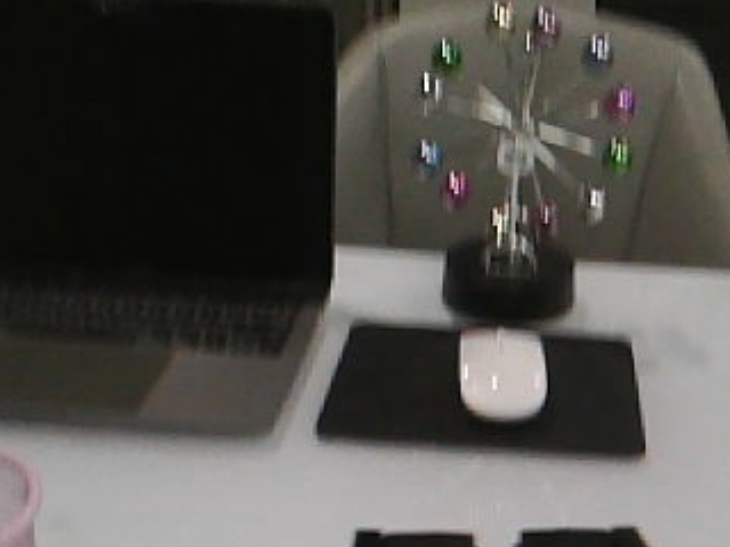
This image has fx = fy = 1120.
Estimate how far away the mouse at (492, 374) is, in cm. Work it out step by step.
Actual size: about 5.7 cm
Edges: (459, 374), (546, 374)
Apparent size = 546 - 459 = 87 px
Distance = focal length * actual size / apparent size = 1120 * 5.7 / 87 = 73.4 cm
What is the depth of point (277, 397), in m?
0.72
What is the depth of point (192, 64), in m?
0.83
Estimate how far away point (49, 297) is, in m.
0.83
